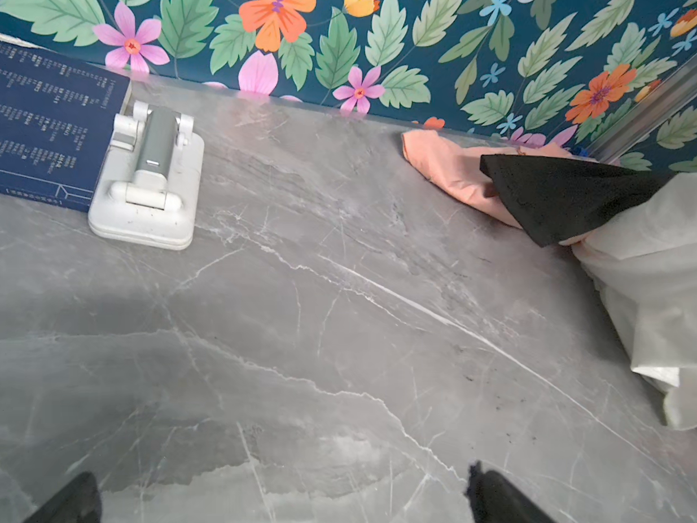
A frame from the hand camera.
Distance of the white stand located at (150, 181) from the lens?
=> Roughly 0.236 m.
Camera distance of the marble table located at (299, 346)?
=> Roughly 0.255 m.
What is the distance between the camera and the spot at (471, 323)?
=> Its depth is about 0.346 m.
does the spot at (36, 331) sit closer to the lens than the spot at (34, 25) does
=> Yes
